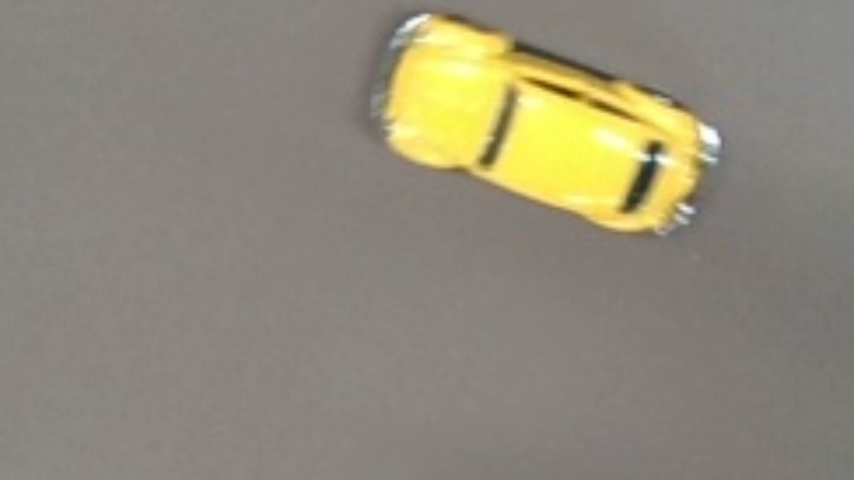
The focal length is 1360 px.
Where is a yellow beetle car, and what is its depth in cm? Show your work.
Location: (600, 148)
Endpoints: (384, 71), (705, 182)
Apparent size = √((705 − 384)² + (182 − 71)²) = 340 px
Actual size ≈ 11.3 cm
Distance = focal length × actual size / apparent size = 1360 × 11.3 / 340 = 45.2 cm
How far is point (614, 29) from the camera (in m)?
0.449
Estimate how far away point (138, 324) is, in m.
0.502
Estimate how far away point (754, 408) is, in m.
0.498
